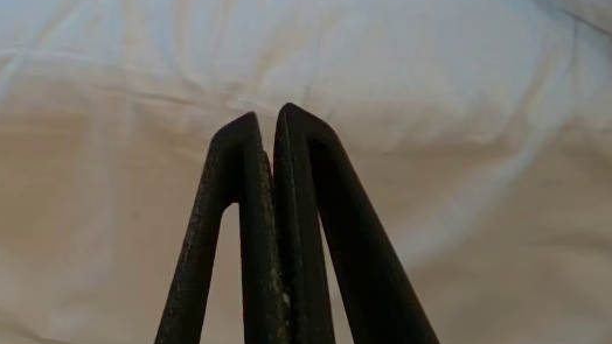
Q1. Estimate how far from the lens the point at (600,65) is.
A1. Roughly 41 centimetres.

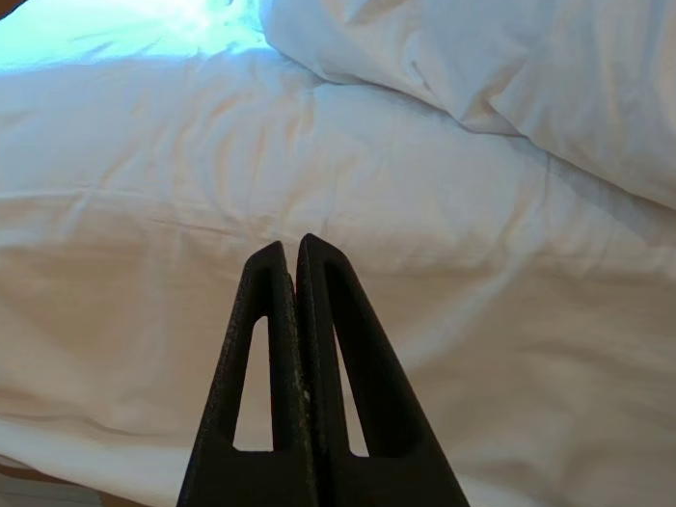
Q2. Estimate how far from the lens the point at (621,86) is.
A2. Roughly 38 centimetres.

